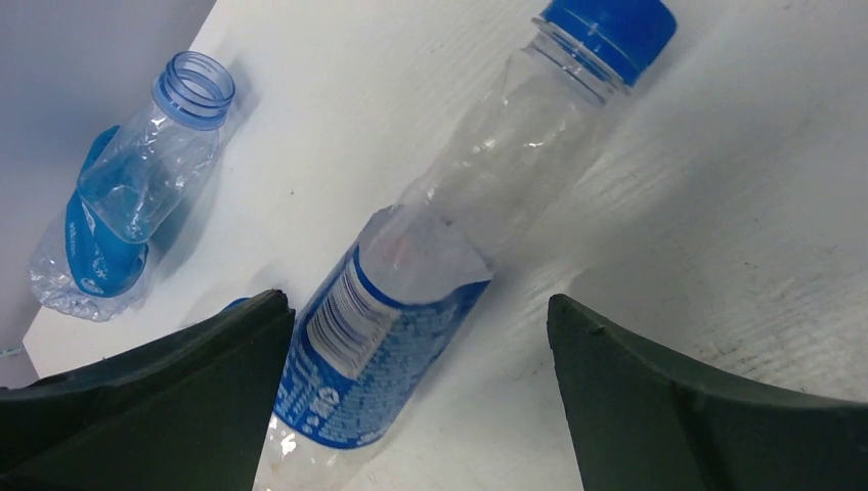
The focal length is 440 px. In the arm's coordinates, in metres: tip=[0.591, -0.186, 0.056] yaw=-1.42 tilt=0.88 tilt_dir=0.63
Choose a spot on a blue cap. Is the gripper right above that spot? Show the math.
Blue cap: pixel (622, 28)
Where the gripper would land: (416, 301)
Error right in the image ~ 0.061 m
Error up in the image ~ 0.075 m
Image right, in the arm's axes = (cos(yaw), sin(yaw)) = (cos(-1.42), sin(-1.42)) = (0.150, -0.989)
Image up, in the arm's axes = (-sin(yaw), cos(yaw)) = (0.989, 0.150)
Move = error right * image right + error up * image up = 0.061 * (0.150, -0.989) + 0.075 * (0.989, 0.150) = (0.083, -0.049) m
Target = tip + move = (0.591, -0.186) + (0.083, -0.049) = (0.674, -0.235) m
Length of the move = sqrt(0.083**2 + (-0.049)**2) = 0.096 m
Lined up (within 0.02 m)? 0.096 >= 0.02, so no
